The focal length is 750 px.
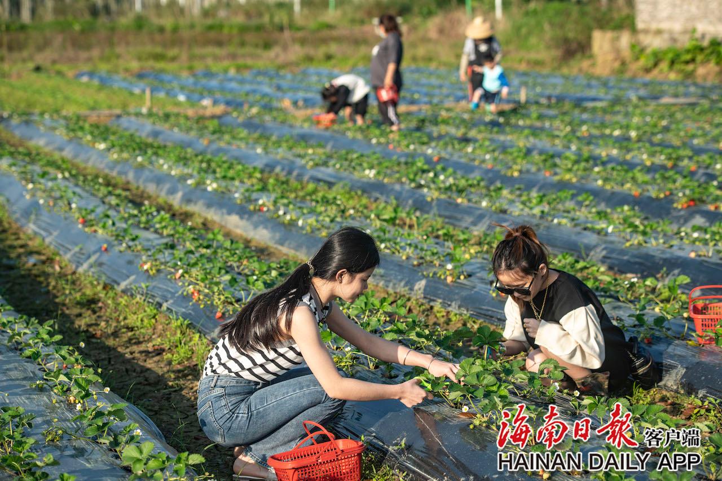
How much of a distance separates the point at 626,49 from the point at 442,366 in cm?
2032

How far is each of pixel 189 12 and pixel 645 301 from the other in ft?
135

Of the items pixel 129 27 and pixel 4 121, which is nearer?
pixel 4 121

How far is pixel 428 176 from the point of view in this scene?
8.32 metres

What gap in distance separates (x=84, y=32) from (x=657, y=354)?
103 ft

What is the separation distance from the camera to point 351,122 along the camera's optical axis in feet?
40.4

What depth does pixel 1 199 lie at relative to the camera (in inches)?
327

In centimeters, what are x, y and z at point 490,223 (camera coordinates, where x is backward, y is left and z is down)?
(-691, -120, -16)

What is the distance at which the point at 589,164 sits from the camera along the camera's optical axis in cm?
868

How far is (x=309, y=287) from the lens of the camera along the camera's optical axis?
3195 millimetres

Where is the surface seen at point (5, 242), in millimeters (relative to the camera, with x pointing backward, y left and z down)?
(-7301, 3477, 17)

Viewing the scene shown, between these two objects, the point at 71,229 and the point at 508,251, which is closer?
the point at 508,251

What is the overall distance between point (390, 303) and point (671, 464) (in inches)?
108

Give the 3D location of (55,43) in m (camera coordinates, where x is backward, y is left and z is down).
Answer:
(-29.02, 11.87, -7.65)

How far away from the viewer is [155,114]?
14.0 meters

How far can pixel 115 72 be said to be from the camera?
2358 cm

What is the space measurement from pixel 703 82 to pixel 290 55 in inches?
562

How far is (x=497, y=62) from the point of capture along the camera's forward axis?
12203 mm

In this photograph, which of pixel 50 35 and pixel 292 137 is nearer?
pixel 292 137

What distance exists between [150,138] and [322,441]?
9.78 meters

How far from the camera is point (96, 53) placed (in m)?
27.9

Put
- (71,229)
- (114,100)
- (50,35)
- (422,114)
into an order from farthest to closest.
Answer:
(50,35)
(114,100)
(422,114)
(71,229)

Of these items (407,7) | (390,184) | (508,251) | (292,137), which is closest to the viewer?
(508,251)
